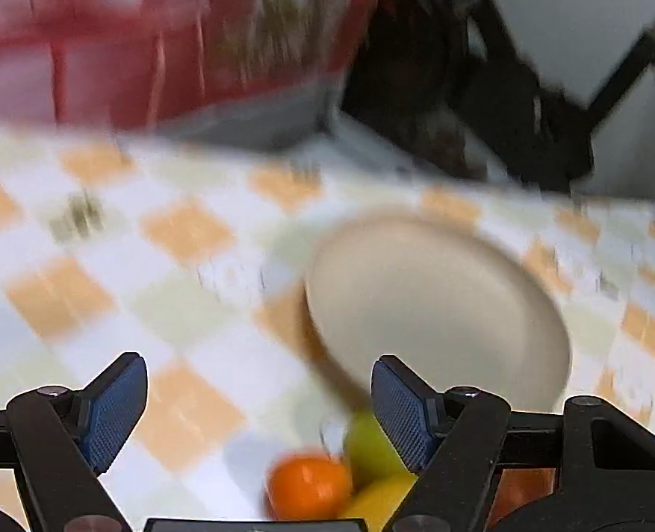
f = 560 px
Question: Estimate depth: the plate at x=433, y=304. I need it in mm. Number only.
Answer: 396

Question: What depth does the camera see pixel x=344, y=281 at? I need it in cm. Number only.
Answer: 38.0

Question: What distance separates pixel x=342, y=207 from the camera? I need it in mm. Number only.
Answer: 465

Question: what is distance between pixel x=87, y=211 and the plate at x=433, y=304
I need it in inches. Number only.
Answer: 10.2

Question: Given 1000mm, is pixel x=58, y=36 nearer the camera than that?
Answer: Yes

